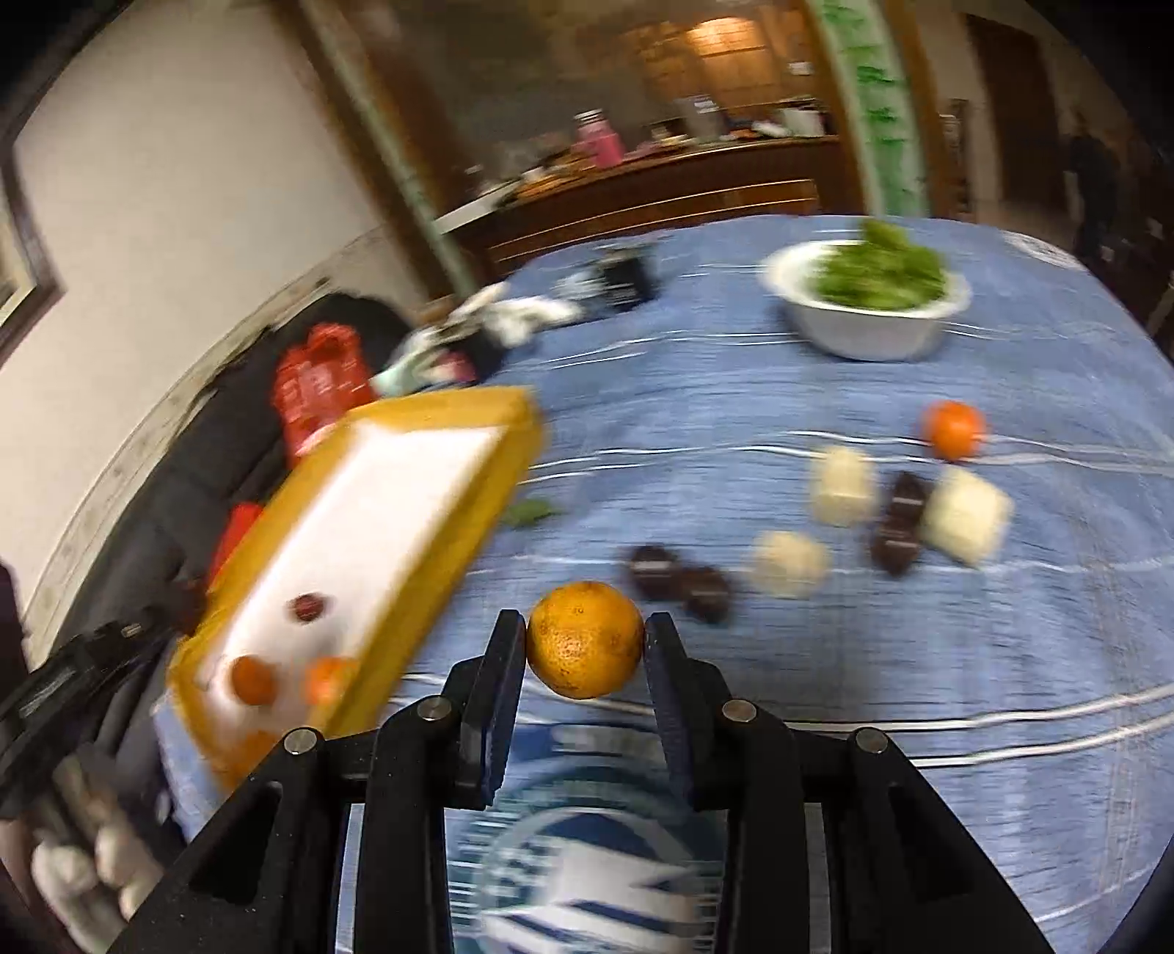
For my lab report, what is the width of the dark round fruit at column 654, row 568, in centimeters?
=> About 2.2 centimetres.
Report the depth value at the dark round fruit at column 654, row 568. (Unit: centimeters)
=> The camera is 18.9 centimetres from the dark round fruit at column 654, row 568.
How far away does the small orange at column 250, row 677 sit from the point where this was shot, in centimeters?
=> About 22.0 centimetres.
